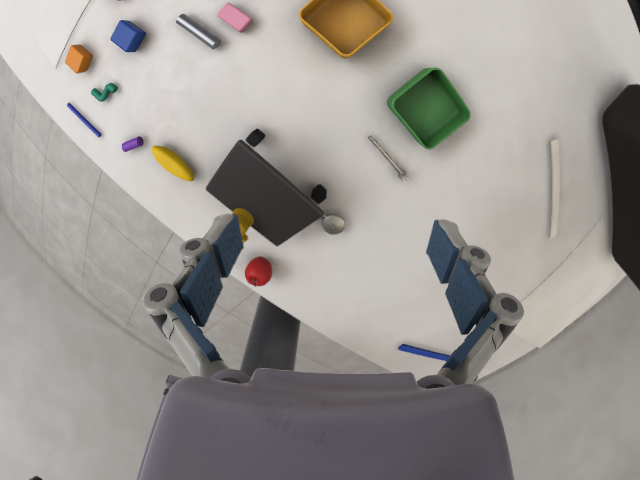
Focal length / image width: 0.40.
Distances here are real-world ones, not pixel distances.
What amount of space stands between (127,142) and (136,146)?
2.0cm

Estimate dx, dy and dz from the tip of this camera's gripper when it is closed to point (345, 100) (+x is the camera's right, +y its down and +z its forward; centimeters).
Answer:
(2.2, -16.2, 13.7)

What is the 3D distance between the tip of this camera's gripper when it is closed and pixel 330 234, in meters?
0.25

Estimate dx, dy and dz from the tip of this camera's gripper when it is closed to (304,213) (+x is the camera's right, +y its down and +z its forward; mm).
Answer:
(-27, -27, 162)

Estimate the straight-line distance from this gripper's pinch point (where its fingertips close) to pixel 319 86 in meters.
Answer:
0.22

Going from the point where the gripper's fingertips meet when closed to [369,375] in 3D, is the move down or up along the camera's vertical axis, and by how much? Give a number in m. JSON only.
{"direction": "down", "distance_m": 0.035}

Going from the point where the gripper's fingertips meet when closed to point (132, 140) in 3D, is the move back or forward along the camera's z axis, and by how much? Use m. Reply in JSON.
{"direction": "forward", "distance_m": 0.153}

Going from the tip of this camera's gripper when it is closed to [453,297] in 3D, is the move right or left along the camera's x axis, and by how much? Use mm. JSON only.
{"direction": "right", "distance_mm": 52}

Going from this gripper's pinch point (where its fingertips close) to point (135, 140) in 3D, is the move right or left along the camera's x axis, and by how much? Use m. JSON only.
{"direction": "left", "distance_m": 0.279}

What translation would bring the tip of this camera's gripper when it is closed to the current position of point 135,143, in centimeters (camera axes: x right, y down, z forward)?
(-27.9, -13.8, 15.4)

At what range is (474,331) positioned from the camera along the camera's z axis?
0.233ft

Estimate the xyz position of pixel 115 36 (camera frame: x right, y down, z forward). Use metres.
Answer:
(-0.276, -0.275, 0.191)

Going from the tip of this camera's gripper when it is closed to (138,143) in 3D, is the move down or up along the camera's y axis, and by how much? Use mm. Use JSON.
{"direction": "up", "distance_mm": 138}

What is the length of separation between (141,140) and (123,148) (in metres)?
0.03

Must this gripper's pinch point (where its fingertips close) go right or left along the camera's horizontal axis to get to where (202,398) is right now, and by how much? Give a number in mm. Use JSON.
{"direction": "left", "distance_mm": 33}

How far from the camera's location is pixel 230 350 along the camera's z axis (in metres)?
1.99

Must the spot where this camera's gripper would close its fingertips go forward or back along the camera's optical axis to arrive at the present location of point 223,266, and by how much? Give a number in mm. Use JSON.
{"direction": "back", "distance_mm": 19}

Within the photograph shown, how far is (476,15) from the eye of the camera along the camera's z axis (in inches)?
7.46

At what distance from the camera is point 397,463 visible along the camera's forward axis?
32 mm
